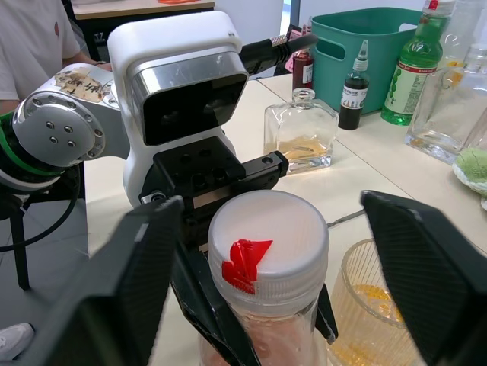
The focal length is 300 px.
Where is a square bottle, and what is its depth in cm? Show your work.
Pixel: (300, 139)
Edges: (299, 173), (302, 88)
Size in the image = sqrt((302 - 299)**2 + (173 - 88)**2) = 85 px
Real size ~ 11.7 cm
Distance from the camera = focal length * real size / size in the image = 300 * 11.7 / 85 = 41.3 cm
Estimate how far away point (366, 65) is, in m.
0.47
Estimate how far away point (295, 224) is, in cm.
9.5
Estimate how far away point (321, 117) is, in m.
0.40
